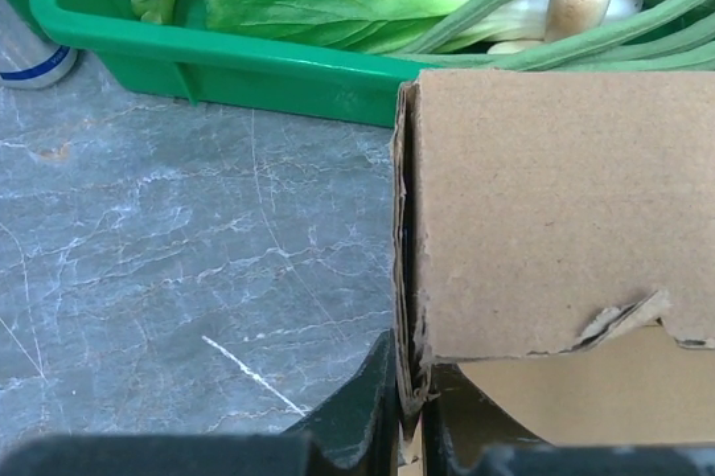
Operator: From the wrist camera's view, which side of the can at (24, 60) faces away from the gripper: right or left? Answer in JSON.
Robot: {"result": "left"}
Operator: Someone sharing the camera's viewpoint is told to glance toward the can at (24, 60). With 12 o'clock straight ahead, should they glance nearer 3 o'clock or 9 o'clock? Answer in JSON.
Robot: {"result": "9 o'clock"}
